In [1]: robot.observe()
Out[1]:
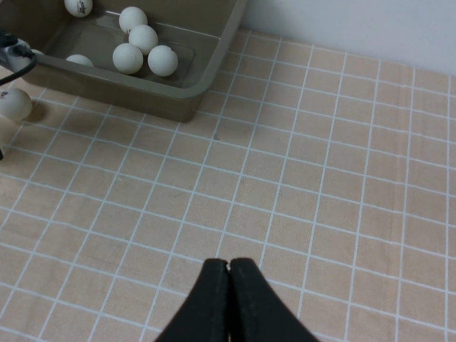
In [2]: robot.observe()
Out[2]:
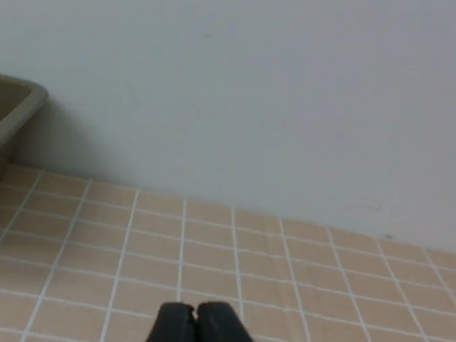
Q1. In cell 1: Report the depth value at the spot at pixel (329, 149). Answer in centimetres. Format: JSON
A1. {"result_cm": 54}

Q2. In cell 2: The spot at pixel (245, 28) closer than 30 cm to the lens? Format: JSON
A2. {"result": false}

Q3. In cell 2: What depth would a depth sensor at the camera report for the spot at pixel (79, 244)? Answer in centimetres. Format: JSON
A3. {"result_cm": 48}

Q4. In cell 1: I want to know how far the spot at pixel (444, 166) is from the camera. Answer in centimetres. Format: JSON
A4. {"result_cm": 53}

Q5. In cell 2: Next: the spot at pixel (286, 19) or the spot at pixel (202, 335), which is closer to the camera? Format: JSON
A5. {"result": "spot at pixel (202, 335)"}

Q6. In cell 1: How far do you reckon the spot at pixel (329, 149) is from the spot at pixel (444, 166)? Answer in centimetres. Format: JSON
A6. {"result_cm": 14}

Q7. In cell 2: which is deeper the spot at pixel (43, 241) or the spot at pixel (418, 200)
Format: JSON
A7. {"result": "spot at pixel (418, 200)"}

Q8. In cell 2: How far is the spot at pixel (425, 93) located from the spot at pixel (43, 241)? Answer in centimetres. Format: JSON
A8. {"result_cm": 36}

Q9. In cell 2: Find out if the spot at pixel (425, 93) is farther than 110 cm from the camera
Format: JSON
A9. {"result": false}

